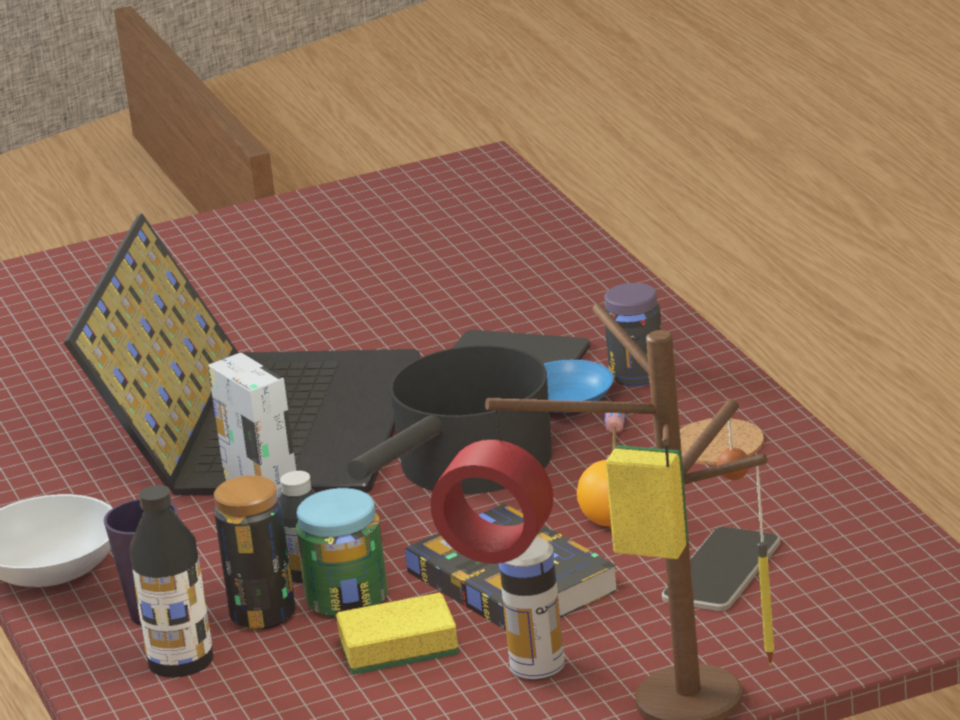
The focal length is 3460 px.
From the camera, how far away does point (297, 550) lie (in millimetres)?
3535

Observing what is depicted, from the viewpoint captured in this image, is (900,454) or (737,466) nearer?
(737,466)

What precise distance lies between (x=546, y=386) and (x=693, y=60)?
3143 mm

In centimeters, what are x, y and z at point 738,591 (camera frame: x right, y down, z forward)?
(25.7, 23.0, 343.8)

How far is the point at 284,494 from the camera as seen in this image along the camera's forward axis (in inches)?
138.86

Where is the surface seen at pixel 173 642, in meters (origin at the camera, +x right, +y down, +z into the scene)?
(-0.300, 0.277, 3.389)

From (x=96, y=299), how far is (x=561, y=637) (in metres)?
0.75

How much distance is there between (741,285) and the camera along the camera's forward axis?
19.112ft

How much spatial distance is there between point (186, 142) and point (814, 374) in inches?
54.32

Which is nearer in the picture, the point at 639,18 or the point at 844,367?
the point at 844,367

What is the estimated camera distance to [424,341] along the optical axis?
403.9cm

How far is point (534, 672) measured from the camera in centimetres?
332.8

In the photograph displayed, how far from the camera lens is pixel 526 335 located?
4007mm

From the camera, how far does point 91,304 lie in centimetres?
376.3

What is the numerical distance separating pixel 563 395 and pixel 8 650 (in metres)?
1.39

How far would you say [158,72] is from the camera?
6350 mm

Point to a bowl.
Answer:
[51, 539]

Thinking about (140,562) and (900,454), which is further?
(900,454)

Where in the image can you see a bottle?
(169, 589)
